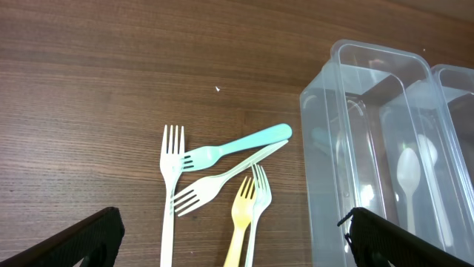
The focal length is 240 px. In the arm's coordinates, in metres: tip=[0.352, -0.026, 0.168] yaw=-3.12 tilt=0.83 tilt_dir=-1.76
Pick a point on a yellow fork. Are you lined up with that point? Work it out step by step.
Yellow fork: pixel (242, 207)
Where the gripper would land if it went straight down: (196, 219)
Gap right in the picture ≈ 0.051 m
Gap up in the picture ≈ 0.015 m
Picture right, in the arm's axes = (cos(yaw), sin(yaw)) = (cos(-3.12), sin(-3.12)) = (-1.000, -0.022)
Picture up, in the arm's axes = (-sin(yaw), cos(yaw)) = (0.022, -1.000)
Move = gap right × picture right + gap up × picture up = 0.051 × (-1.000, -0.022) + 0.015 × (0.022, -1.000) = (-0.051, -0.016) m
Target = tip + move = (0.352, -0.026) + (-0.051, -0.016) = (0.301, -0.042) m
Distance to move = √((-0.051)² + (-0.016)²) = 0.053 m
Lined up (within 0.02 m)? 0.053 ≥ 0.02, so no
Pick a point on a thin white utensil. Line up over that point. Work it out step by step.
Thin white utensil: pixel (198, 193)
Where the gripper would land if it went straight down: (196, 219)
Gap right in the picture ≈ 0.001 m
Gap up in the picture ≈ 0.028 m
Picture right, in the arm's axes = (cos(yaw), sin(yaw)) = (cos(-3.12), sin(-3.12)) = (-1.000, -0.022)
Picture up, in the arm's axes = (-sin(yaw), cos(yaw)) = (0.022, -1.000)
Move = gap right × picture right + gap up × picture up = 0.001 × (-1.000, -0.022) + 0.028 × (0.022, -1.000) = (0.000, -0.028) m
Target = tip + move = (0.352, -0.026) + (0.000, -0.028) = (0.352, -0.054) m
Distance to move = √(0.000² + (-0.028)²) = 0.028 m
Already lined up (within 0.02 m)? 0.028 ≥ 0.02, so no
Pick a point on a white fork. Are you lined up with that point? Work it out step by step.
White fork: pixel (170, 162)
Where the gripper would land if it went straight down: (196, 219)
Gap right in the picture ≈ -0.033 m
Gap up in the picture ≈ 0.062 m
Picture right, in the arm's axes = (cos(yaw), sin(yaw)) = (cos(-3.12), sin(-3.12)) = (-1.000, -0.022)
Picture up, in the arm's axes = (-sin(yaw), cos(yaw)) = (0.022, -1.000)
Move = gap right × picture right + gap up × picture up = -0.033 × (-1.000, -0.022) + 0.062 × (0.022, -1.000) = (0.034, -0.061) m
Target = tip + move = (0.352, -0.026) + (0.034, -0.061) = (0.386, -0.087) m
Distance to move = √(0.034² + (-0.061)²) = 0.070 m
Lined up (within 0.02 m)? 0.070 ≥ 0.02, so no
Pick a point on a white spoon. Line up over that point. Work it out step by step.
White spoon: pixel (409, 173)
Where the gripper would land if it went straight down: (196, 219)
Gap right in the picture ≈ 0.272 m
Gap up in the picture ≈ 0.060 m
Picture right, in the arm's axes = (cos(yaw), sin(yaw)) = (cos(-3.12), sin(-3.12)) = (-1.000, -0.022)
Picture up, in the arm's axes = (-sin(yaw), cos(yaw)) = (0.022, -1.000)
Move = gap right × picture right + gap up × picture up = 0.272 × (-1.000, -0.022) + 0.060 × (0.022, -1.000) = (-0.271, -0.066) m
Target = tip + move = (0.352, -0.026) + (-0.271, -0.066) = (0.081, -0.092) m
Distance to move = √((-0.271)² + (-0.066)²) = 0.279 m
Already lined up (within 0.02 m)? 0.279 ≥ 0.02, so no
